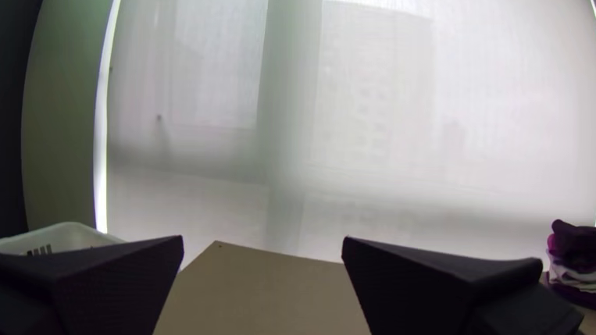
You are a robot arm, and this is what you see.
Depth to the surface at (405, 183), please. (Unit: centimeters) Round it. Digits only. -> 59
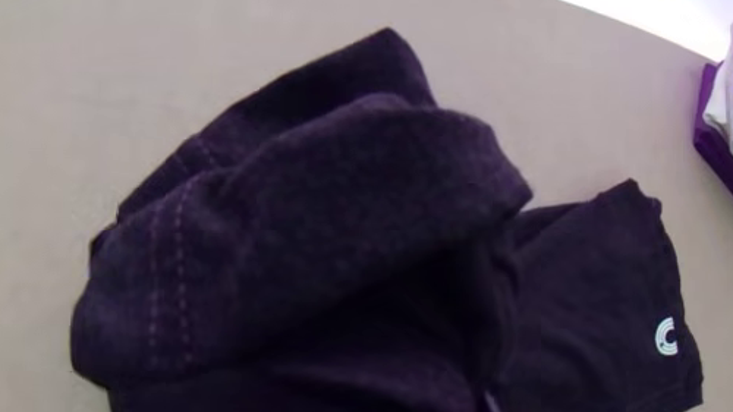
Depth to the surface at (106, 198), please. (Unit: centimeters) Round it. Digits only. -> 25
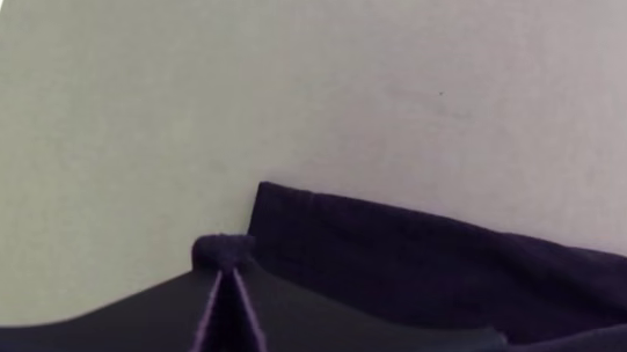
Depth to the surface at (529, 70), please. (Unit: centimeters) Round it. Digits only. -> 24
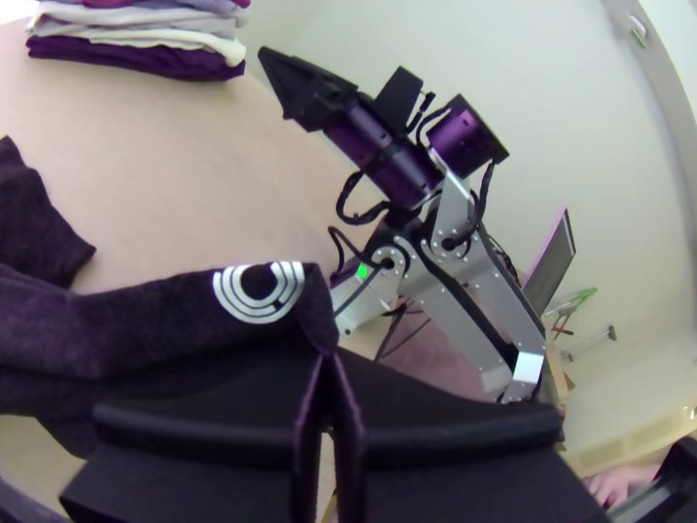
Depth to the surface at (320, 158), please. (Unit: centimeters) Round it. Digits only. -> 55
